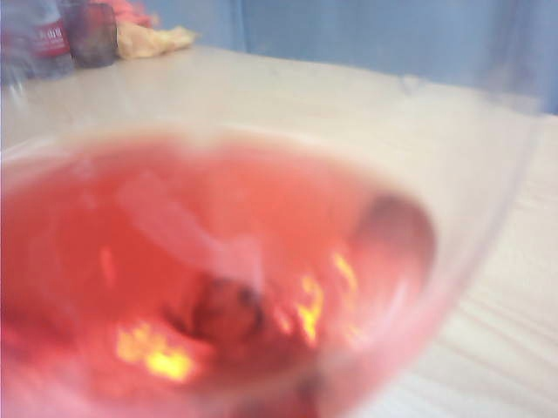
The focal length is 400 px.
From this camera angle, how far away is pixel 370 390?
174mm

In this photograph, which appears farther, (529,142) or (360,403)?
(529,142)

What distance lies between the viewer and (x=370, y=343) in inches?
7.40

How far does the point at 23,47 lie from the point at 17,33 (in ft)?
0.067

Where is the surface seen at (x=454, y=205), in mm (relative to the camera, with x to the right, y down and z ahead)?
(125, -1, 293)

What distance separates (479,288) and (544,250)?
6.0 centimetres

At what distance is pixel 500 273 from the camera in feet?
0.750

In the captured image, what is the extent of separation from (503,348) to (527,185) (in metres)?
0.178

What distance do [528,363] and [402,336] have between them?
2.16 inches

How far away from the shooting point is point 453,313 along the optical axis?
206mm

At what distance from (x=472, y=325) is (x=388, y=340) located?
0.045m

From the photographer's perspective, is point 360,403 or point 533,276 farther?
point 533,276

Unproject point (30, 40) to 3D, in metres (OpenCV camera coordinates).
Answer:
(-0.380, -0.252, 0.596)

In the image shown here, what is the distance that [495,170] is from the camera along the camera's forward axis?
0.338 meters

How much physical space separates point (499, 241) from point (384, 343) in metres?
0.119

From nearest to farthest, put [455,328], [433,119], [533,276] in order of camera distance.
[455,328], [533,276], [433,119]

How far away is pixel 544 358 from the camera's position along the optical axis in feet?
0.589

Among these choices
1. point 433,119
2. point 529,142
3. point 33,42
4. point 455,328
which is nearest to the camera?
point 455,328

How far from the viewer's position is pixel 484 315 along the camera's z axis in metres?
0.203

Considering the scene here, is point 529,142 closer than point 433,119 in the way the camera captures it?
Yes

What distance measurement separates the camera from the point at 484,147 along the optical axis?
37.9 cm

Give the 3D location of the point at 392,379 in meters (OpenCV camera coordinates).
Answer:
(0.048, 0.076, 0.175)

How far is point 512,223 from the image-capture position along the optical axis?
0.888 ft
